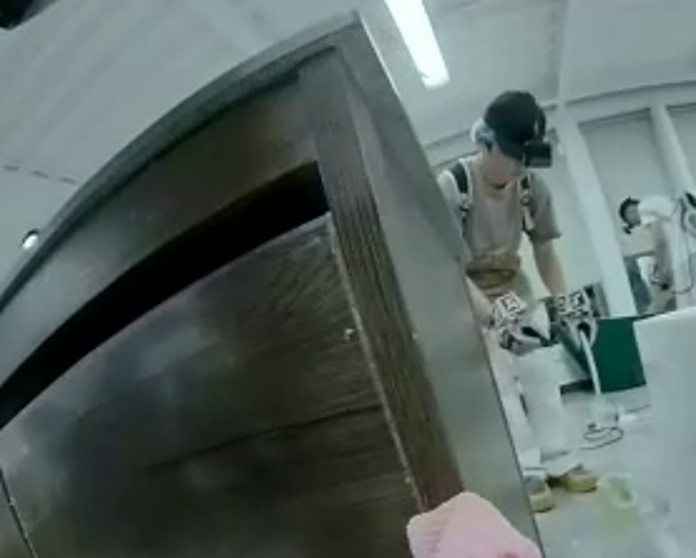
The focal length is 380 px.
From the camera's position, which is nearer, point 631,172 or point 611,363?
point 611,363

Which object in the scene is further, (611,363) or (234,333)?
(611,363)

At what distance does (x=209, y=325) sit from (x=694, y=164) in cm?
444.6

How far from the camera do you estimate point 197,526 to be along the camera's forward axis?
17.1 centimetres

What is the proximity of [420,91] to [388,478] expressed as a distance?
3757 mm

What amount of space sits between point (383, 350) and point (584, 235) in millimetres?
3748

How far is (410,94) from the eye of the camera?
3437 mm

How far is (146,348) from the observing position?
19.4cm

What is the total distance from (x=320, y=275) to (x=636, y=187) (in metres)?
4.08

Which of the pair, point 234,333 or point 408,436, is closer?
point 408,436

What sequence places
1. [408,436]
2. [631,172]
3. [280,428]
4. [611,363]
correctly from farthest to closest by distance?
[631,172] > [611,363] > [280,428] > [408,436]

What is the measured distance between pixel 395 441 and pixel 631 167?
418.0 centimetres

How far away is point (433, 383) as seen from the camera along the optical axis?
13.4 cm

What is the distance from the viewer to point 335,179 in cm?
15.9

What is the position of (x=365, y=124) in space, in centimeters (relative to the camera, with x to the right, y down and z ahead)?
(0.5, -6.9, 18.0)

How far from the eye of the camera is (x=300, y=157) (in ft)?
0.55

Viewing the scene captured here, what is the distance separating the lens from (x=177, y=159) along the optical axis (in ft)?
0.65

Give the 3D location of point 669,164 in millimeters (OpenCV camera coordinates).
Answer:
(2919, -1378, 2967)

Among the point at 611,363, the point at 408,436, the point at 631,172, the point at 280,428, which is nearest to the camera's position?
the point at 408,436

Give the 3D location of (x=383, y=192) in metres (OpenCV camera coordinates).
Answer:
(0.014, -0.037, 0.170)

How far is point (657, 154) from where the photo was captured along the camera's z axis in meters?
3.06

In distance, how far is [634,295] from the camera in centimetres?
284.7

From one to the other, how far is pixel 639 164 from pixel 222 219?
4202mm
